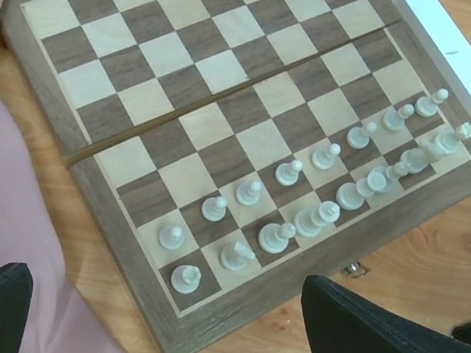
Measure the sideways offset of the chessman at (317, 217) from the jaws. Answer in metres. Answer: Close to 0.091 metres right.
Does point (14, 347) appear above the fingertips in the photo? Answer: No.
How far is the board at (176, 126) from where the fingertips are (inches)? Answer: The fingertips are 7.7 inches from the board at (176, 126).
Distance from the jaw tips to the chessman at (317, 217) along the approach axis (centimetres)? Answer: Estimated 10.8 centimetres.
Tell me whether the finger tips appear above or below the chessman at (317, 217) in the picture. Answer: In the picture, the finger tips are below the chessman at (317, 217).
